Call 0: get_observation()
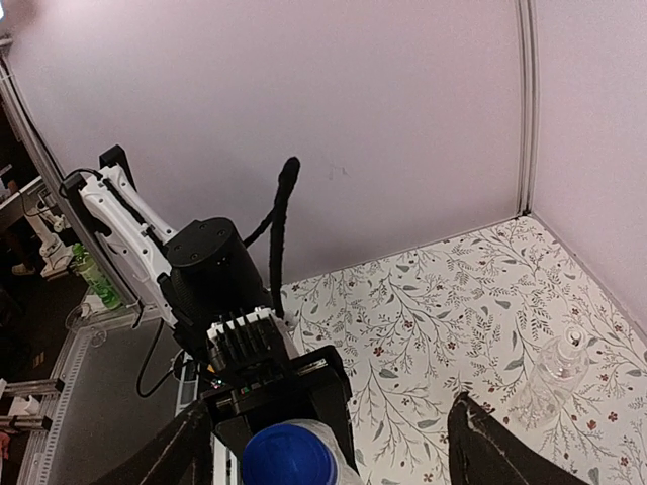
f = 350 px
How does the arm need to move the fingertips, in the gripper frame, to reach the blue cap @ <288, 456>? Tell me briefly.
Approximately 1.3 centimeters left, 1.2 centimeters down and 0.7 centimeters back.
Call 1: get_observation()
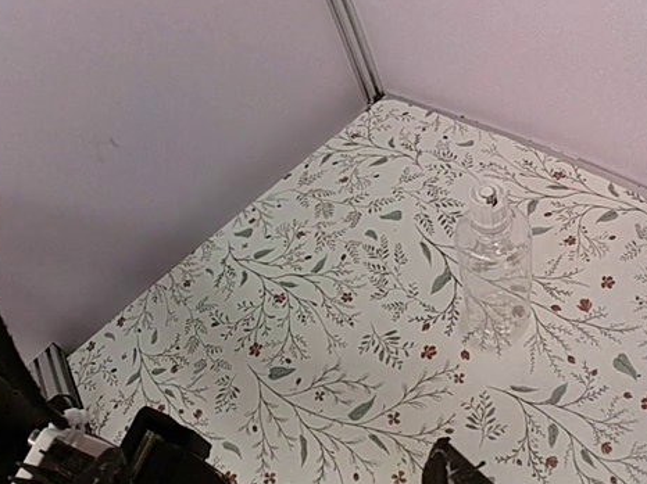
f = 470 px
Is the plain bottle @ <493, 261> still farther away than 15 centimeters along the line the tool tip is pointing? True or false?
true
